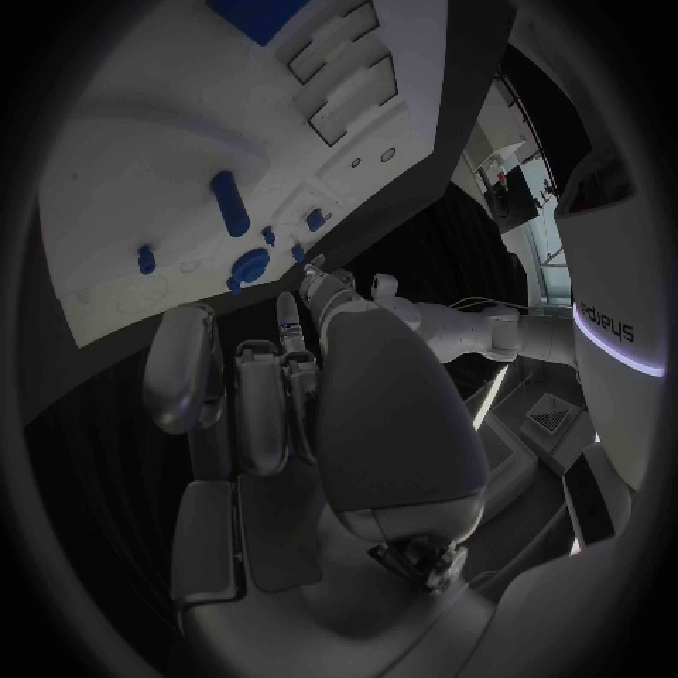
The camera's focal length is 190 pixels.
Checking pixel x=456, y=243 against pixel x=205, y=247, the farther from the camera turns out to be pixel x=456, y=243.
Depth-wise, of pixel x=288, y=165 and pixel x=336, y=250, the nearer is pixel x=288, y=165.
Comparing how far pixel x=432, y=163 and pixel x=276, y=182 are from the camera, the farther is pixel x=432, y=163.
